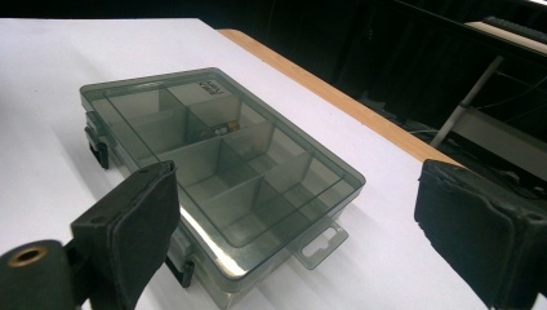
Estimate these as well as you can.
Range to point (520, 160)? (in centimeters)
134.8 cm, roughly.
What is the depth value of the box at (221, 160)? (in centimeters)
That's 22.9 cm.
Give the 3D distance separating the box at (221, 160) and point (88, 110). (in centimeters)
Looks like 11.0 cm.
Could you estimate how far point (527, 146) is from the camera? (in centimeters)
Maybe 130.7 cm.
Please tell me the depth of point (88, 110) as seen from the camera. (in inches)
The depth is 8.5 in.
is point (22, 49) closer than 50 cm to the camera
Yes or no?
yes
